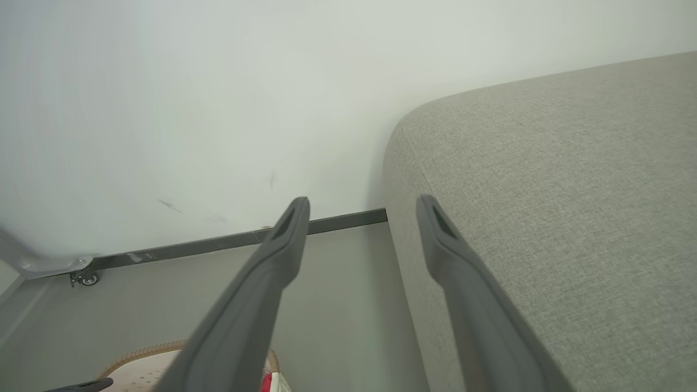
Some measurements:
Who's closer to the camera, the seat at column 544, row 190 or pixel column 460, row 248? Reply in plain English. Going with pixel column 460, row 248.
does pixel column 637, row 373 sit closer to the lens than the castor at column 87, row 279 does
Write 1 for yes and 0 for no. 1
Depth of pixel column 500, row 302 from the viewer? In inches, please. Reply in plain English. About 2.5 in from the camera.
How far away from the viewer does pixel column 361, row 240 sit? In inches, please. Reply in plain English. Estimated at 26.1 in.
From the camera, how far is pixel column 360, row 195? In inches, please. Reply in plain English. Pixel column 360, row 195 sits about 25.2 in away.
Give me the difference in range between pixel column 159, row 29 and pixel column 545, row 173, the first being farther. In inches, please. Reply in plain English. It's 7.0 in deeper.
Determine the distance from pixel column 637, row 373 to the seat at column 544, row 190. In inches, please. Reply in plain English. My estimate is 5.1 in.
